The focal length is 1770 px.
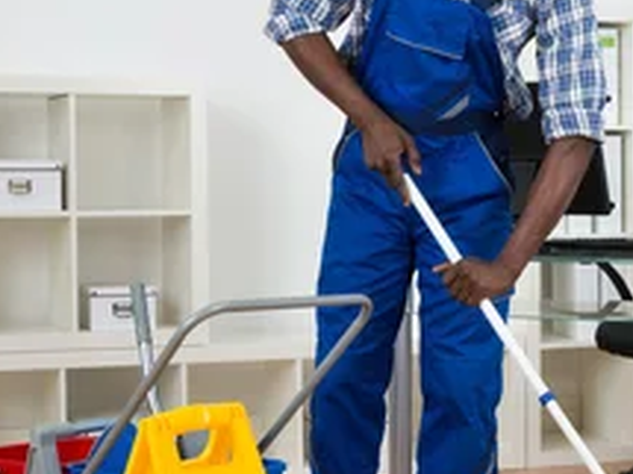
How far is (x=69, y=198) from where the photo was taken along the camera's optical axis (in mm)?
4696

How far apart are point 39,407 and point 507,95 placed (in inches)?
87.9

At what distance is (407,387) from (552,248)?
43 centimetres

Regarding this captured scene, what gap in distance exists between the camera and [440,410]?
318 cm

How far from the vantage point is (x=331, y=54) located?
3.09m

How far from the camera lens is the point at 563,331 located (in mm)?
5082

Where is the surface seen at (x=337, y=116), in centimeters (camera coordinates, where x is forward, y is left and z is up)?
(532, -6, 36)

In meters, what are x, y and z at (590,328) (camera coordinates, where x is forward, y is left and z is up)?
(5.01, -0.78, -0.26)

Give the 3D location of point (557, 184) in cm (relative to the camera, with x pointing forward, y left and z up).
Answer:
(300, -41, 9)

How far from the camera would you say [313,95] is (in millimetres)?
5282

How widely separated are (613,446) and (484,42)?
93.2 inches

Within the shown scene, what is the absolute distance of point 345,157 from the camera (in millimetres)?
3185

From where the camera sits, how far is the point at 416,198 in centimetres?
300

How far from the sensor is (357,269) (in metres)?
3.14

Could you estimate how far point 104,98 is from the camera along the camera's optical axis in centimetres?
503

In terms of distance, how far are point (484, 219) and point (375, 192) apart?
197mm

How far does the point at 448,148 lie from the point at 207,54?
7.16 ft

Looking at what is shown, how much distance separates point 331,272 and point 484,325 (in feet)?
0.95
